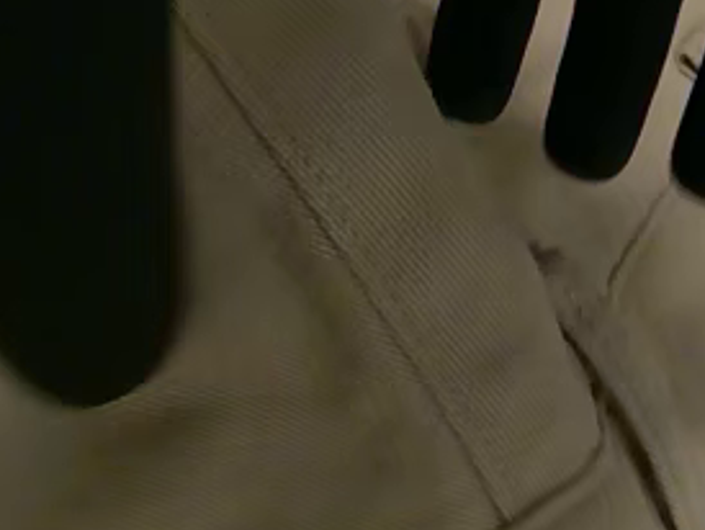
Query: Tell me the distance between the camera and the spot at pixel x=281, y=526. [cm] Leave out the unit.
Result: 10.8
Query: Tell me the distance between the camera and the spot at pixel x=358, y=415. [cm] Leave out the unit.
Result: 11.2
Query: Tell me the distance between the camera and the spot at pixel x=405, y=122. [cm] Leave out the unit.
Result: 11.5
